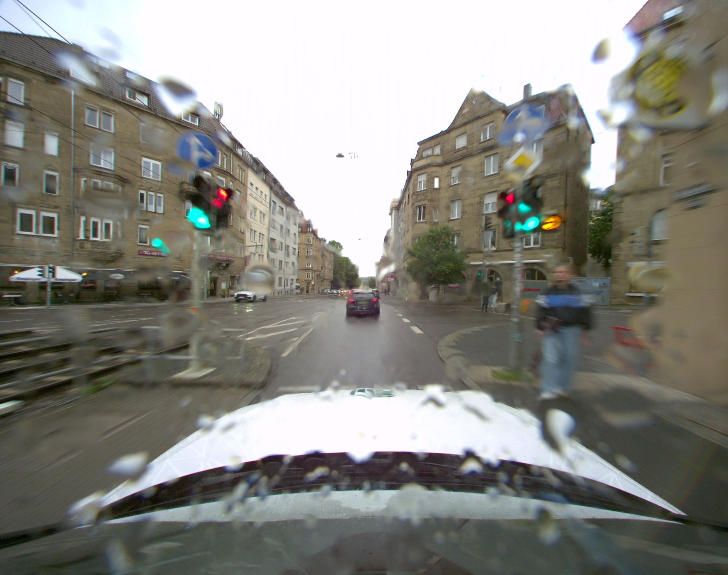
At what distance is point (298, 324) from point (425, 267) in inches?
532

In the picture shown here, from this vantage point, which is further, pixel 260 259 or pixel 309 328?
pixel 260 259

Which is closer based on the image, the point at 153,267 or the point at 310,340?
the point at 310,340

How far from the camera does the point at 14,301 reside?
20.4m

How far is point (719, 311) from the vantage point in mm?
3227

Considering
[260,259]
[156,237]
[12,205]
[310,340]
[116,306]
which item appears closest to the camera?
[310,340]

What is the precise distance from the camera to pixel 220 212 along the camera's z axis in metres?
4.51

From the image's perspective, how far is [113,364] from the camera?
17.3ft

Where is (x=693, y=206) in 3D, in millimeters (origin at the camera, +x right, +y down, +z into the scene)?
(4128, -999, 3465)

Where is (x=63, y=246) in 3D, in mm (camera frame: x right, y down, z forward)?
(-26498, -3323, 23583)

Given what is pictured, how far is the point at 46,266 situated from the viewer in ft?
62.7

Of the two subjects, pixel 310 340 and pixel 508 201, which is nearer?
pixel 508 201

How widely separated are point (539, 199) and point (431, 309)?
1453 cm

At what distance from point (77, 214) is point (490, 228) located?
37118 mm

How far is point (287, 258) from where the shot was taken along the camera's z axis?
58821 mm

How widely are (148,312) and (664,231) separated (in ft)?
66.9

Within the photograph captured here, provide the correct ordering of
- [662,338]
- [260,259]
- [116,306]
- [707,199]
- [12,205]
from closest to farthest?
[707,199]
[662,338]
[116,306]
[12,205]
[260,259]

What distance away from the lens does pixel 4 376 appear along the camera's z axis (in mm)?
4816

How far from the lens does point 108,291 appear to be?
25846mm

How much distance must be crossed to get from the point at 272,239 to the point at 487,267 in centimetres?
3850

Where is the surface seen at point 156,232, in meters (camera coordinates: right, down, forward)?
(-22.20, -5.46, 28.45)

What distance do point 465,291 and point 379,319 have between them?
16910mm

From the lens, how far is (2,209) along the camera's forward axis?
21.3 m
